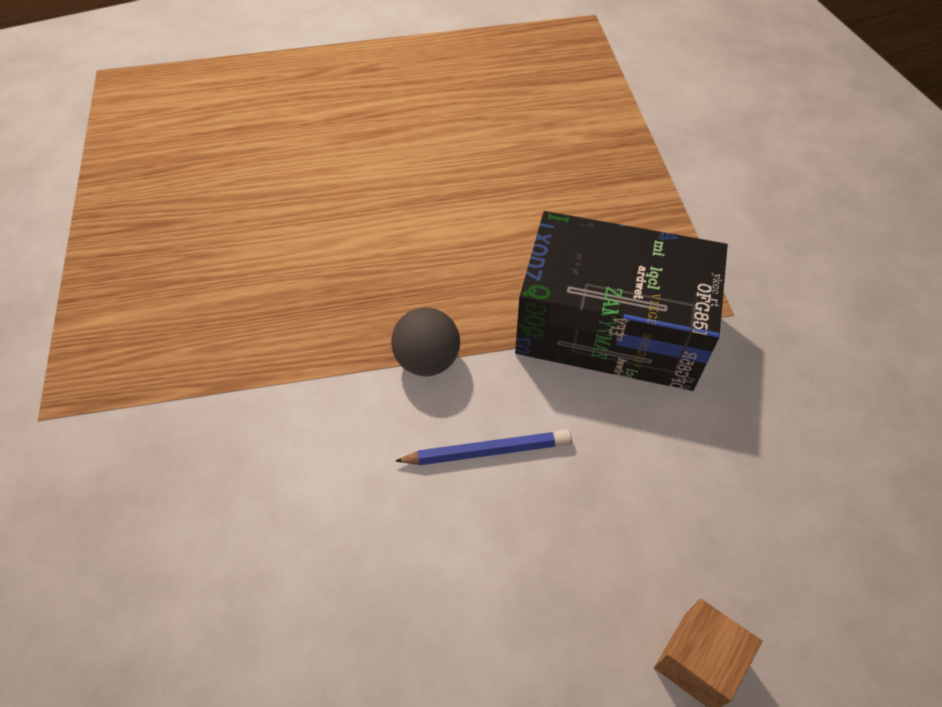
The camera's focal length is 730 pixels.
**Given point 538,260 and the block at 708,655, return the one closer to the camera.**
block at 708,655

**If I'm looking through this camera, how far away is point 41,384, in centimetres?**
46.8

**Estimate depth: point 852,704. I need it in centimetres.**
36.2

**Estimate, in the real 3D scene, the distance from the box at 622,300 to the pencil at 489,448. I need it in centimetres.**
11.5

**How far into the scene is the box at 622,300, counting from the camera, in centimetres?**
42.3

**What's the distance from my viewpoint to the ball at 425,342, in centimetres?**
43.5

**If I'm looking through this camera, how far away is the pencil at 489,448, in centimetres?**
43.0

